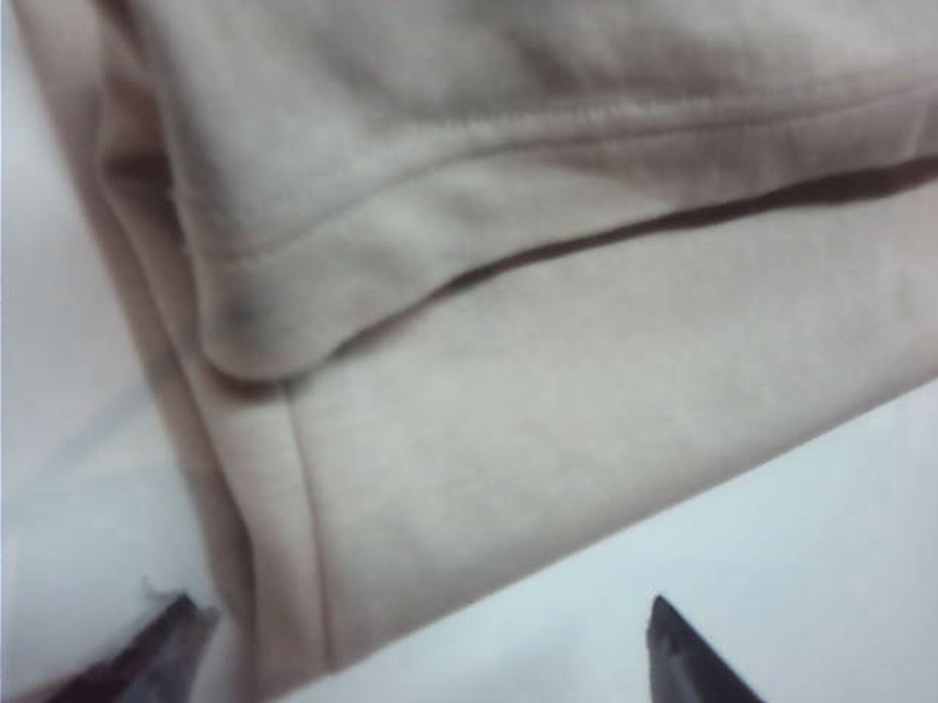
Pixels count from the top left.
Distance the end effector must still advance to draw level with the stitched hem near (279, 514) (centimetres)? 1.5
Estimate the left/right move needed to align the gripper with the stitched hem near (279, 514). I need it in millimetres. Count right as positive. -23
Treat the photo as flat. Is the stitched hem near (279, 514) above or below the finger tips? above
